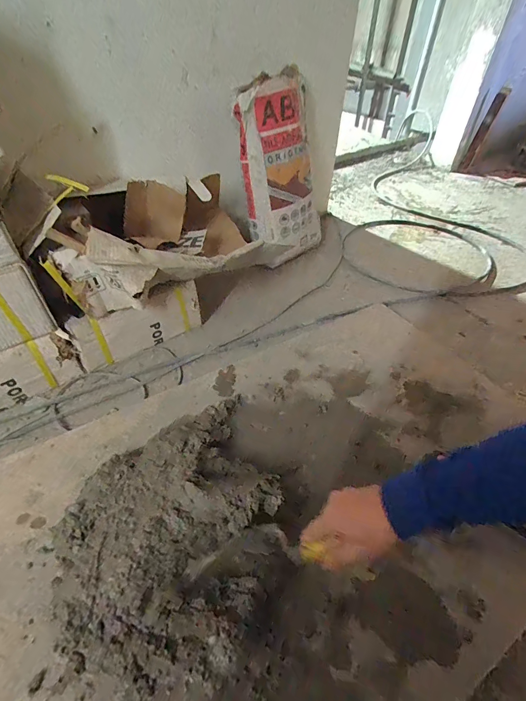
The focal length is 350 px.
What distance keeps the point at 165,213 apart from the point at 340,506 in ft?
2.648

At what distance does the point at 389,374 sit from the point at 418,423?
0.141 m

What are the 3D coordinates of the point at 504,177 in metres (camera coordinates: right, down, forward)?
(1.346, -0.964, 1.952)

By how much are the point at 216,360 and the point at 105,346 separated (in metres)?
0.257

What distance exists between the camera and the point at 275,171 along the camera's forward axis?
1013 mm

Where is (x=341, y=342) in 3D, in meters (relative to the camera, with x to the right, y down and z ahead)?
(0.200, -0.020, 0.894)

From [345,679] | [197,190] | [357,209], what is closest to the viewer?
[345,679]

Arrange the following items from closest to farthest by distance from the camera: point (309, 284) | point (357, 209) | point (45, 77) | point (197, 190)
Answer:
point (45, 77) → point (197, 190) → point (309, 284) → point (357, 209)

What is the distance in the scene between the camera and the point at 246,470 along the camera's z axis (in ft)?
1.909

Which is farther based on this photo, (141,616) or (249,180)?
(249,180)

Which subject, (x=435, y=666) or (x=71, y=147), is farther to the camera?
(x=71, y=147)

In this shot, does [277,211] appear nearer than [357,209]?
Yes

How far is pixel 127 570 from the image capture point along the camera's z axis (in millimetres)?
472

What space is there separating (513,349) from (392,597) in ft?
2.429

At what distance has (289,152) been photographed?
1.019 metres

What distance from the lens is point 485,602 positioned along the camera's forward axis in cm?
50.9

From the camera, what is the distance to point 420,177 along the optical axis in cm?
188.2

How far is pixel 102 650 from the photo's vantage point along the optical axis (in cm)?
43.3

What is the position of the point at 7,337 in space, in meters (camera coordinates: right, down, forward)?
(-0.490, -0.025, 0.672)

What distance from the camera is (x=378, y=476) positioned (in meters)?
0.638

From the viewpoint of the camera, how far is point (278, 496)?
1.683ft

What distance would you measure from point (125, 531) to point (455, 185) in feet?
6.971

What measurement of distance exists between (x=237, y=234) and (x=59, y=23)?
58.3 centimetres
